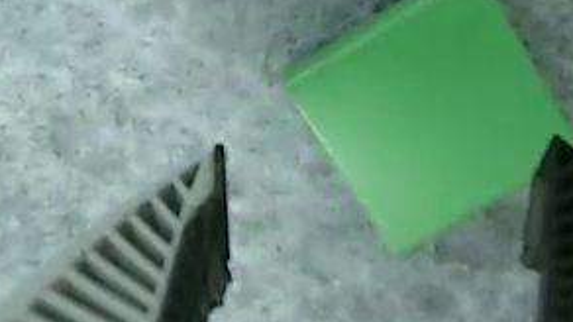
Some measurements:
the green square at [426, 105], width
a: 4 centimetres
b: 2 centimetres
a
